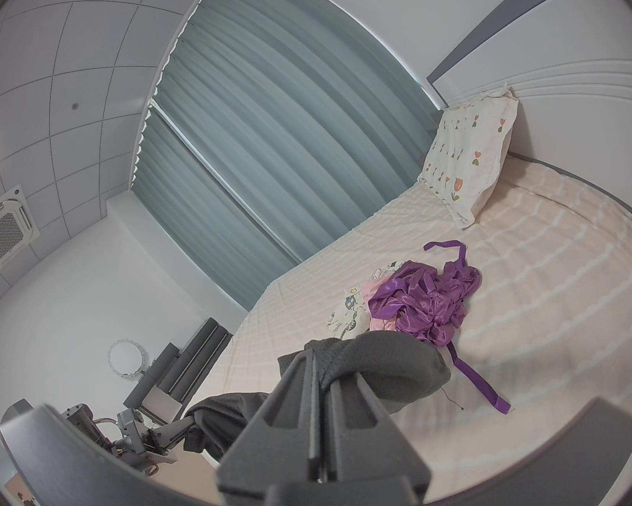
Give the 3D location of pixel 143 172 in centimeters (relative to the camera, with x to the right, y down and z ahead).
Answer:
(-243.7, -112.3, 212.4)

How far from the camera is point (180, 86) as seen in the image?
1364 mm

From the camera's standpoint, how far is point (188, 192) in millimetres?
2074

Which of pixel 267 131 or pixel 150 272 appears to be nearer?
pixel 267 131

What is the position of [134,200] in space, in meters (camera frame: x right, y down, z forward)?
(-2.882, -0.818, 2.407)

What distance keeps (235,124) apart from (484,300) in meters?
1.998

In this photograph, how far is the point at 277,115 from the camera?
54.21 inches

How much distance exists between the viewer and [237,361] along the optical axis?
40.92 inches

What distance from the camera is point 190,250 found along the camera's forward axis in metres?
2.669

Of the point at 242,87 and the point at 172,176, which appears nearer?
the point at 242,87

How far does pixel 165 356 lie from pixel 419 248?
2884 millimetres

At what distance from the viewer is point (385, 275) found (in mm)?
559

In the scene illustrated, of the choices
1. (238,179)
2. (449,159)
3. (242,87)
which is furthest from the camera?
(238,179)

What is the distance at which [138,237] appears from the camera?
2.302 m

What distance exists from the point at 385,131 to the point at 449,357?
1.450 meters

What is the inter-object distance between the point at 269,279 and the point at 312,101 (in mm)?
1976

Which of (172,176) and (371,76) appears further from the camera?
(172,176)

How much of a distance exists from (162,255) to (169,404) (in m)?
2.011

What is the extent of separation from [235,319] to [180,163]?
230.5 cm

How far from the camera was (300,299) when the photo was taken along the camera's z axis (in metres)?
1.105

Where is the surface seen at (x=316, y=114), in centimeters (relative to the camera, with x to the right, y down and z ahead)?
(0.8, -103.6, 131.0)

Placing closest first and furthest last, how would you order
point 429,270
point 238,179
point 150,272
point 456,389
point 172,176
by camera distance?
point 456,389 → point 429,270 → point 238,179 → point 172,176 → point 150,272

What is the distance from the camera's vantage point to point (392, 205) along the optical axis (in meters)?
1.147
